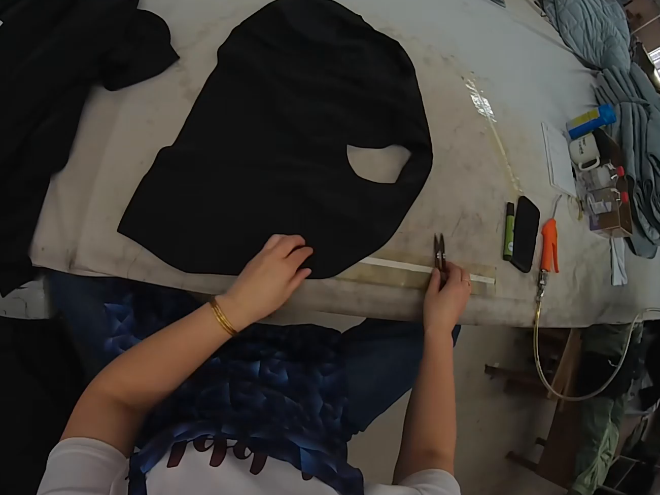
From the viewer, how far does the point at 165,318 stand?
0.47 metres

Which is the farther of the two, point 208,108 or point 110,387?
point 208,108

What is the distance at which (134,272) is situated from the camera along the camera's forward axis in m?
0.39

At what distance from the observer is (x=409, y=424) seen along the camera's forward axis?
15.57 inches

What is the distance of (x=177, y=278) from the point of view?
41.0 centimetres

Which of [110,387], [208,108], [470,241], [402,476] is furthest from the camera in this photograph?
[470,241]

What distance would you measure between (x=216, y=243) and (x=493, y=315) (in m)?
0.55

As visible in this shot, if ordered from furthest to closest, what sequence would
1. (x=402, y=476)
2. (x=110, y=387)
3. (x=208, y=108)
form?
(x=208, y=108), (x=402, y=476), (x=110, y=387)

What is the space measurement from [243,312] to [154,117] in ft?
1.14

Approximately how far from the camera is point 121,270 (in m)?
0.38

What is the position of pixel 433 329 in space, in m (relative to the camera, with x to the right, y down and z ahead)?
(0.159, 0.124, 0.447)

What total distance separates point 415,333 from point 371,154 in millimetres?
337

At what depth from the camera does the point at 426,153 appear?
0.54 m

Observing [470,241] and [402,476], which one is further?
[470,241]

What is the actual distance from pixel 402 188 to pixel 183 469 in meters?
0.50

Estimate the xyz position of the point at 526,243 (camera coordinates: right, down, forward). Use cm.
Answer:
(44.5, -1.0, 60.2)

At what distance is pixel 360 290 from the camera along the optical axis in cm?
49.3

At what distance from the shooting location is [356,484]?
0.705 feet

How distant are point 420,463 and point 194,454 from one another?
29.7 cm

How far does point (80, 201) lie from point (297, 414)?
462 millimetres

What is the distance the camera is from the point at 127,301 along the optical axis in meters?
0.44

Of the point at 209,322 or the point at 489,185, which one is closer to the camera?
the point at 209,322

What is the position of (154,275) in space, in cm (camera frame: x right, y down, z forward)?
(-25.4, 4.1, 40.2)
